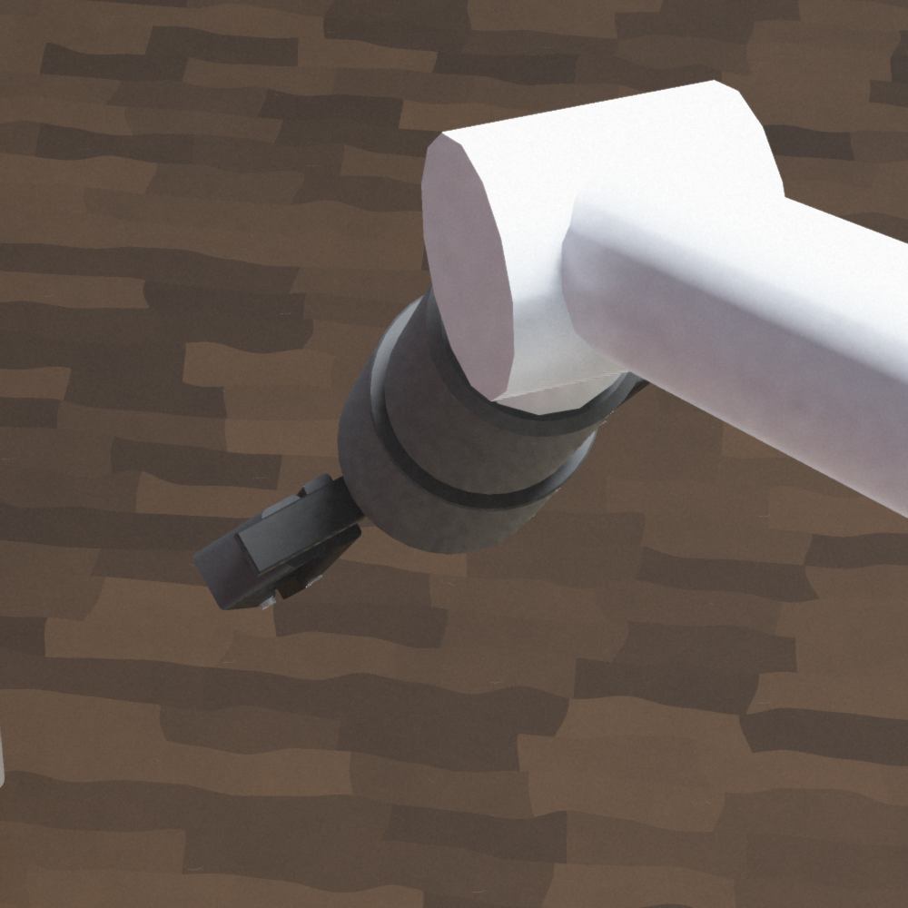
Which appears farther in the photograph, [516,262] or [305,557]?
[305,557]

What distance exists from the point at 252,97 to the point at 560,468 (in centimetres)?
197.1

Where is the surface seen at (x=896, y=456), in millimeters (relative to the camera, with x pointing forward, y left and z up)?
(535, -72, 0)

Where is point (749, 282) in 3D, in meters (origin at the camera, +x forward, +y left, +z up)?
(0.586, -0.053, 0.031)

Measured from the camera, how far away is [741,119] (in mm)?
670

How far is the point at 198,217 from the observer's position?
2639 mm

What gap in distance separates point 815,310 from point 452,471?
9.61 inches

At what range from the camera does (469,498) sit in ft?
2.67

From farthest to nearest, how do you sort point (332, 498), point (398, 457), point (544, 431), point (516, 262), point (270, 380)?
point (270, 380)
point (332, 498)
point (398, 457)
point (544, 431)
point (516, 262)

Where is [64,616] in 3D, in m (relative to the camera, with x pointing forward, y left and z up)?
(2.311, 0.275, -0.114)

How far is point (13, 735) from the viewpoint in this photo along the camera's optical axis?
222.8cm

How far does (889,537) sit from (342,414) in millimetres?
1571

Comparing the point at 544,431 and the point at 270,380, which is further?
the point at 270,380

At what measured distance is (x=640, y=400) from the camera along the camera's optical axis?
8.196 ft

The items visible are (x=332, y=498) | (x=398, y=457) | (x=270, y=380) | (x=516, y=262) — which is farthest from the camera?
(x=270, y=380)

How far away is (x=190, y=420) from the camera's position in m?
2.46

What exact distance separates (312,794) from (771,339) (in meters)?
1.65

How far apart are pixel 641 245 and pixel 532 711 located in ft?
5.42

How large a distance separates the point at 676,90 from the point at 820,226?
0.328ft

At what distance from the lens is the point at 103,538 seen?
2.37m

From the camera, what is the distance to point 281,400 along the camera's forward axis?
248.3 centimetres

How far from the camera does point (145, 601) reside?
2324 mm

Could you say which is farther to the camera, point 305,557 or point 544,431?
point 305,557
